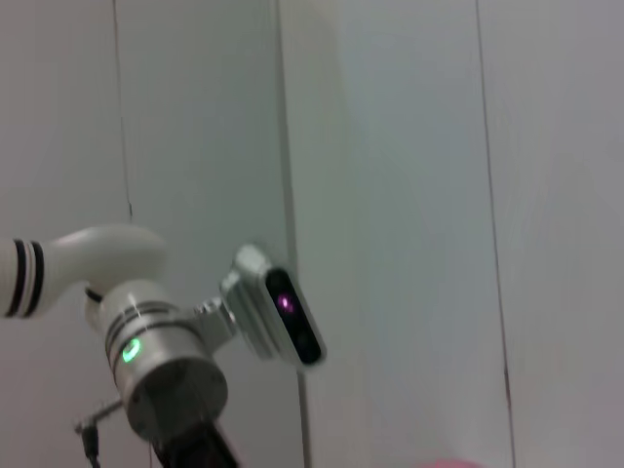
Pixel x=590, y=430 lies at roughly 0.541 m from the camera.
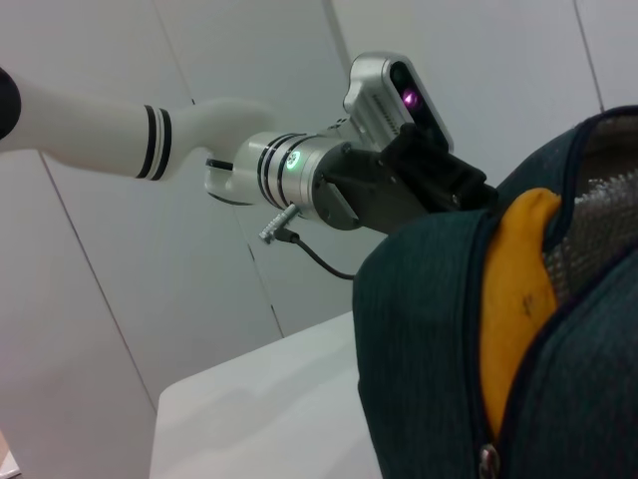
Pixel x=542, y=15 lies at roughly 0.698 m from the camera.
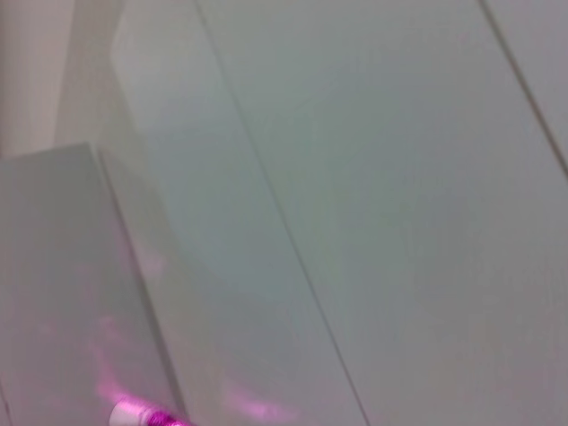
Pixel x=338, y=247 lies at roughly 0.626 m from the camera.
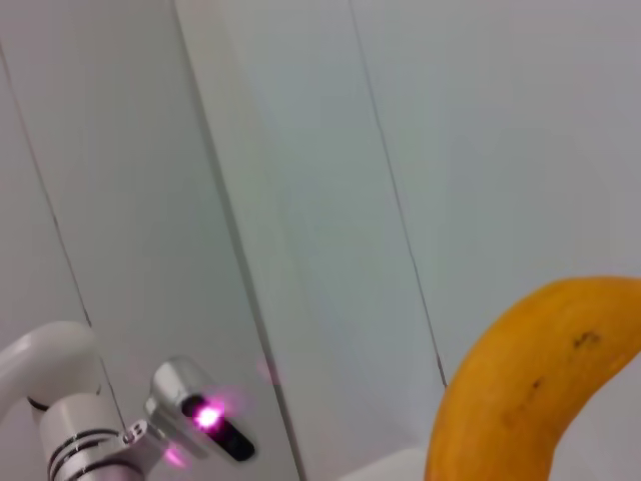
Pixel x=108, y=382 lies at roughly 1.439 m from the camera.
